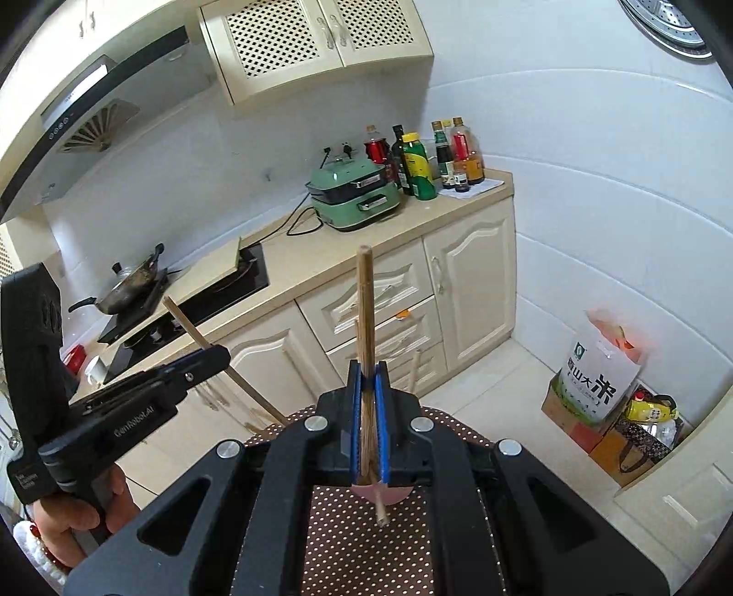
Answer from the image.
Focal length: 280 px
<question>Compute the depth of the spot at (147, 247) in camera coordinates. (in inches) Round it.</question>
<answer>Approximately 38 inches</answer>
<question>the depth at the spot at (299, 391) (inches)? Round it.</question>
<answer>Approximately 35 inches</answer>
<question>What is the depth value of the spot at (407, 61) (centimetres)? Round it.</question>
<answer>Approximately 80 centimetres</answer>
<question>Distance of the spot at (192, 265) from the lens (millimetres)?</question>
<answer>Approximately 967 millimetres</answer>
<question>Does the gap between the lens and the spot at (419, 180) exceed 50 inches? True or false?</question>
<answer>False</answer>
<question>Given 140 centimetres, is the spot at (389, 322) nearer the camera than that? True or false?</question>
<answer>True</answer>
